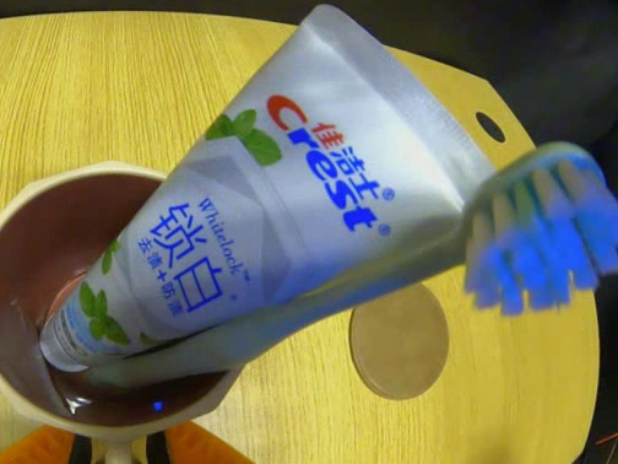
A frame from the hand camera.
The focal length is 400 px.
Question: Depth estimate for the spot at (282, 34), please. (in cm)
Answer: about 39.3 centimetres

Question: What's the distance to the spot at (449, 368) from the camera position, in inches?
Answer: about 11.5 inches

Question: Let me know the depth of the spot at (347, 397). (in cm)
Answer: about 24.3 centimetres

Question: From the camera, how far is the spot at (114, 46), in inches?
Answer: about 11.8 inches

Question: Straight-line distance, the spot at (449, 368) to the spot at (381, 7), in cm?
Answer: about 40.8 centimetres

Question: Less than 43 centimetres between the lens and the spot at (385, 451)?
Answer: yes

